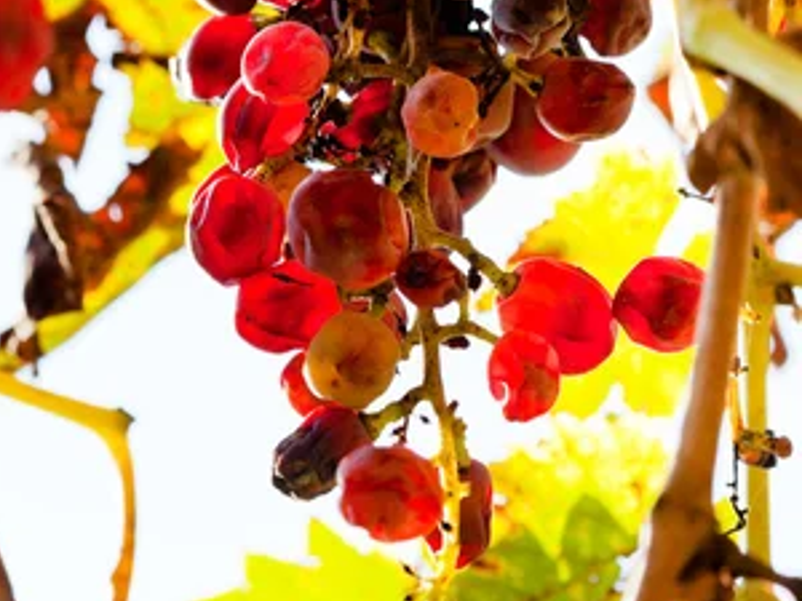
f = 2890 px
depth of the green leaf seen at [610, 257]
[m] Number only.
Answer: 0.455
